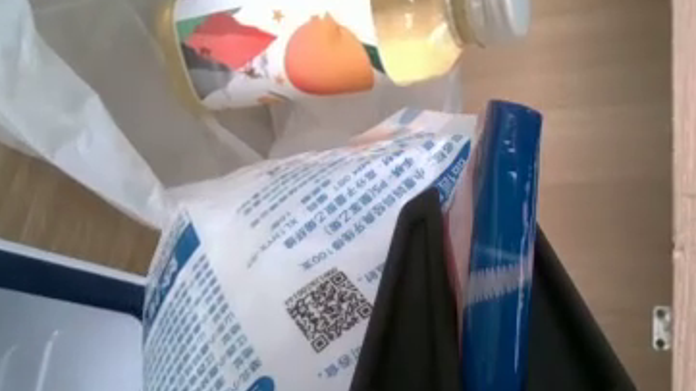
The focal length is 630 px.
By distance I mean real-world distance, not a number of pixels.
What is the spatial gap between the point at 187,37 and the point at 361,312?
0.247 metres

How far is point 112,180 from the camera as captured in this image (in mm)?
218

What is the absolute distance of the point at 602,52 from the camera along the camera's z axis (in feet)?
1.698

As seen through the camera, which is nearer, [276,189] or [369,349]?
[369,349]

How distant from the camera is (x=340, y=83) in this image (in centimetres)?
30.1

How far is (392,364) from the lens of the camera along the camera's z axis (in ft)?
0.274

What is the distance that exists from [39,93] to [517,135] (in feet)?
0.520

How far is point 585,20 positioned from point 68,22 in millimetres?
416

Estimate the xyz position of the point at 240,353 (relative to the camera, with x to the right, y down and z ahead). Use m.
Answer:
(-0.020, 0.029, 0.117)

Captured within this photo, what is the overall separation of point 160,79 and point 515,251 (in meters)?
0.281

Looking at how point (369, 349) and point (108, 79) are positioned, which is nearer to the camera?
point (369, 349)

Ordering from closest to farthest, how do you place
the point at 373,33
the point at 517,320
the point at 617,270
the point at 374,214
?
the point at 517,320 < the point at 374,214 < the point at 373,33 < the point at 617,270

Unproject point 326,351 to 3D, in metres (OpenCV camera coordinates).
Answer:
(-0.004, 0.027, 0.109)

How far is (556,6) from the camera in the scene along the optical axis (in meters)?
0.559

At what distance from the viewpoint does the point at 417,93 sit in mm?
362

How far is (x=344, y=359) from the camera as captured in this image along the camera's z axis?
10.7 centimetres

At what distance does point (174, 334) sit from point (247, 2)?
8.24 inches

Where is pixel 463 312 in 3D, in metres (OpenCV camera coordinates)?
(0.015, 0.016, 0.083)

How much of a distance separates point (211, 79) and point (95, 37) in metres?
0.055

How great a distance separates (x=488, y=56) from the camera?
565 mm

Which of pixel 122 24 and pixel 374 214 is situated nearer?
pixel 374 214

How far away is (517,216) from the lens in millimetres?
85

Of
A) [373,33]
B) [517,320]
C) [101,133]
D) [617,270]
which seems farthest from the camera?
[617,270]
